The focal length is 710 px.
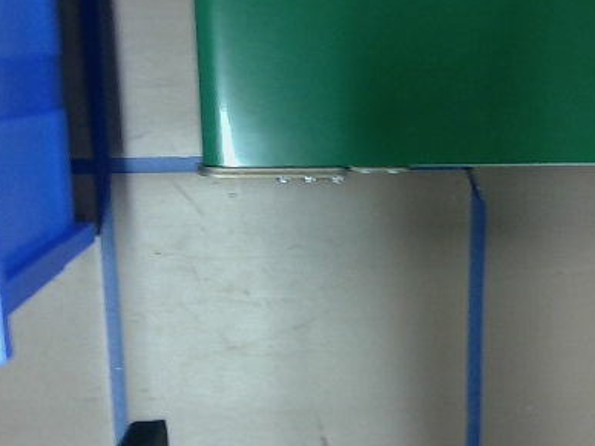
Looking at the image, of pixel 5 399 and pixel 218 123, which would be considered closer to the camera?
pixel 218 123

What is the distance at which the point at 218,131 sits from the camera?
0.378 metres

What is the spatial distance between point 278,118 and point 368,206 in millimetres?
109

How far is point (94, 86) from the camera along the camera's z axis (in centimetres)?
44.6

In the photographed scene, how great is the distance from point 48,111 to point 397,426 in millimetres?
306

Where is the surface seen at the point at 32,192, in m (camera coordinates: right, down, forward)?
(-0.145, -0.017, 0.399)

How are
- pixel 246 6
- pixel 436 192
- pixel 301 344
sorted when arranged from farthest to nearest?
pixel 301 344
pixel 436 192
pixel 246 6

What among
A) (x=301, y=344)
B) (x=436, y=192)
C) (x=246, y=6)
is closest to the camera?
(x=246, y=6)

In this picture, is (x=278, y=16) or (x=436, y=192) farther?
(x=436, y=192)

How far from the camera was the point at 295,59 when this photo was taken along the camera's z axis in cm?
36.8

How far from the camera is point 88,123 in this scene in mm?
452

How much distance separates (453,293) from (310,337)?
9.9 cm

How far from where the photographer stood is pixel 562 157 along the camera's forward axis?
0.372 meters

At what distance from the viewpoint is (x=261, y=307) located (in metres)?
0.477

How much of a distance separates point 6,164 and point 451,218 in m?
0.264

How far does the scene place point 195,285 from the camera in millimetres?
476

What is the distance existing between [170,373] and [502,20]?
0.310 meters

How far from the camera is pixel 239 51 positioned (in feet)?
1.209

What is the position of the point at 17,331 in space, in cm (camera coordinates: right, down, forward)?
(-18.5, 7.2, 48.9)

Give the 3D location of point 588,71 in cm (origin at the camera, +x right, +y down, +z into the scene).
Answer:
(15.2, -8.0, 36.2)

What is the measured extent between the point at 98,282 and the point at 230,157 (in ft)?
0.505

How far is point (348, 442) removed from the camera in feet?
1.633
